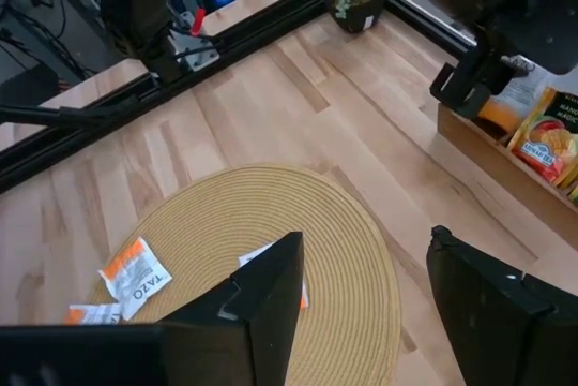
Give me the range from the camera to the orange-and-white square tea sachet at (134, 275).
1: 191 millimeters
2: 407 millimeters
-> 2: 407 millimeters
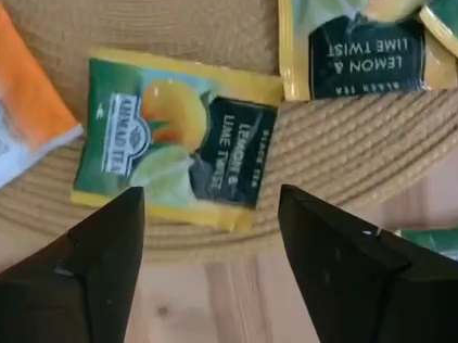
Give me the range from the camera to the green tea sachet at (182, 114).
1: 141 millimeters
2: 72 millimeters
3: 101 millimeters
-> 1: 141 millimeters
